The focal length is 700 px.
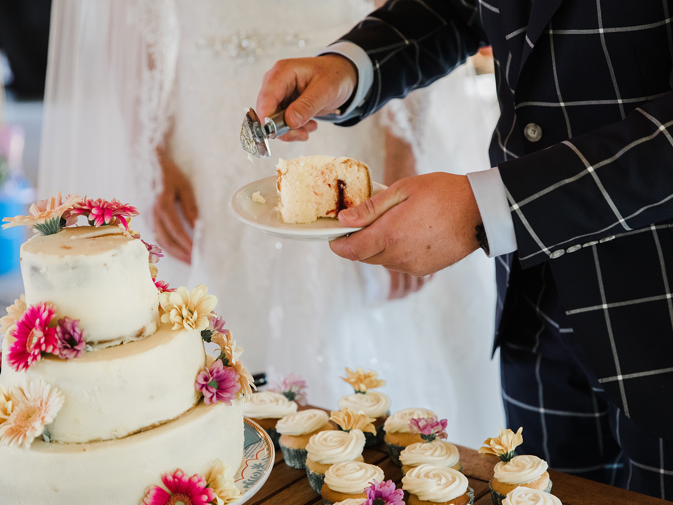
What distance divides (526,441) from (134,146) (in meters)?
1.33

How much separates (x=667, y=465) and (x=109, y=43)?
5.92 ft

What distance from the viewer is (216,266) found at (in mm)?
1983

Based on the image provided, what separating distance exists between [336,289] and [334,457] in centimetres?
94

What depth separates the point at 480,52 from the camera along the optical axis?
1.87 metres

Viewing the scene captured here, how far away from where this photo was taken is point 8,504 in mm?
883

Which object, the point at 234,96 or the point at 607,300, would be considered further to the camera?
the point at 234,96

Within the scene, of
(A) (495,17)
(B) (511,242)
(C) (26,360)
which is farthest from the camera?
(A) (495,17)

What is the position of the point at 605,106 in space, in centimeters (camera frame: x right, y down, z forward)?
(42, -23, 109)

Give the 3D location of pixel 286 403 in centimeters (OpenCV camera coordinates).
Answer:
(-10, 29, 137)

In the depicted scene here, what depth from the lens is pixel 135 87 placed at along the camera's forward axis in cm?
204

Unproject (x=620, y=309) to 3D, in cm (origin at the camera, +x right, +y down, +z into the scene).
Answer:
(46, 9, 113)

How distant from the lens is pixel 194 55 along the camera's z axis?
192 cm

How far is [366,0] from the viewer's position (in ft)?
6.54

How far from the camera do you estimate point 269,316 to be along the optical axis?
2.02 m

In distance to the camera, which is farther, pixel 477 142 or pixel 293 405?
pixel 477 142

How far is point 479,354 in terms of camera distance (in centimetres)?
221

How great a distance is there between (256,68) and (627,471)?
4.36 feet

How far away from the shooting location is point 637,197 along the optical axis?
95 centimetres

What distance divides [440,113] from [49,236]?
4.69ft

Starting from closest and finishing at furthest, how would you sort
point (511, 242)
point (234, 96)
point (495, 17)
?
point (511, 242) < point (495, 17) < point (234, 96)

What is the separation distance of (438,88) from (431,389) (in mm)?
917

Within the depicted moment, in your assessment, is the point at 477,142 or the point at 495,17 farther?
the point at 477,142
